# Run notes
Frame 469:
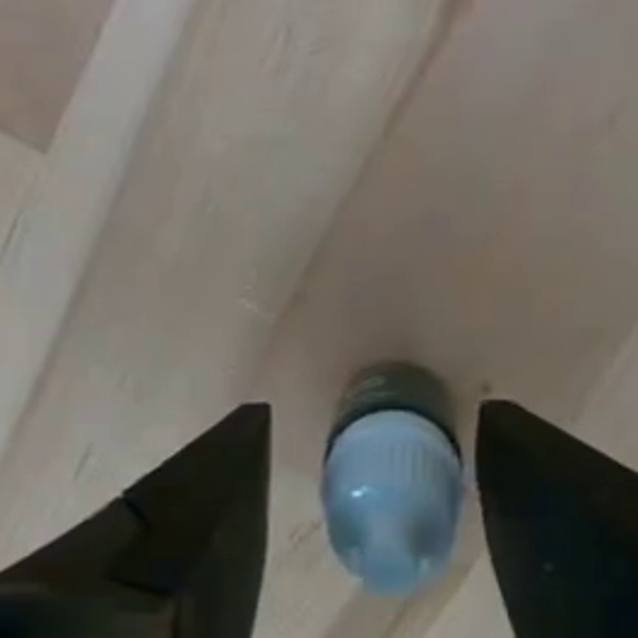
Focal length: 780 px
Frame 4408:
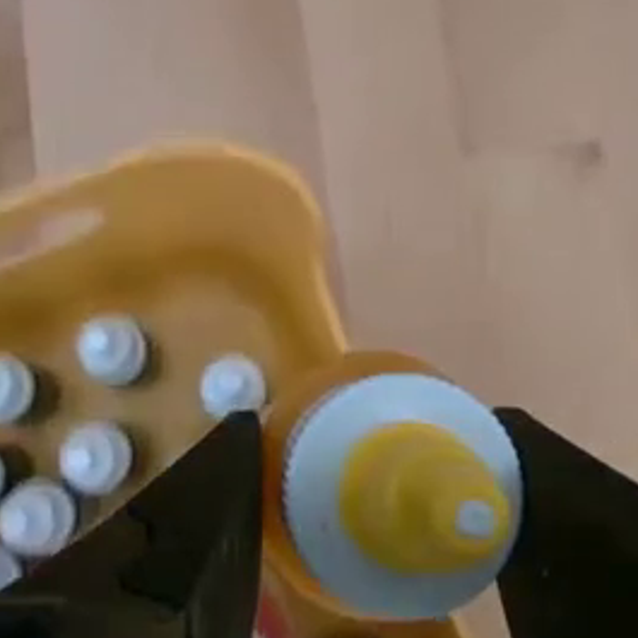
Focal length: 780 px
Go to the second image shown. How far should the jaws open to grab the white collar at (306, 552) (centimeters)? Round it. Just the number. 3
